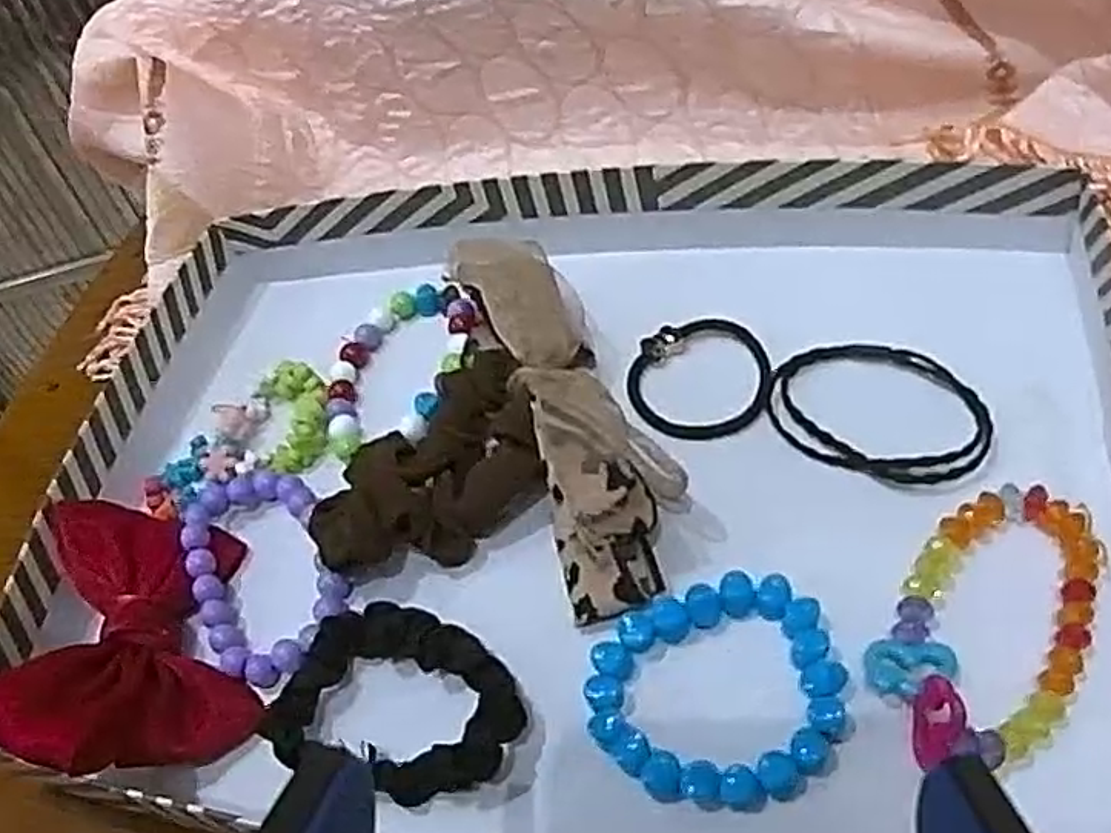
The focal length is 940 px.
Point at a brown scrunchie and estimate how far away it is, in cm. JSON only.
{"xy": [435, 489], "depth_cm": 25.9}
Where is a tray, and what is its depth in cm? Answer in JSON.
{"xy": [982, 268], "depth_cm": 29.7}
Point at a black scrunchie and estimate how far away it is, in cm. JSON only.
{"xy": [384, 629], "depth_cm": 24.6}
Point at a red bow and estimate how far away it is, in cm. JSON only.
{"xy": [128, 698], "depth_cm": 22.8}
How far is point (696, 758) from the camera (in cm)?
22.1
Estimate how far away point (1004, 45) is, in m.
0.323
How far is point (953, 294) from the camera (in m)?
0.292
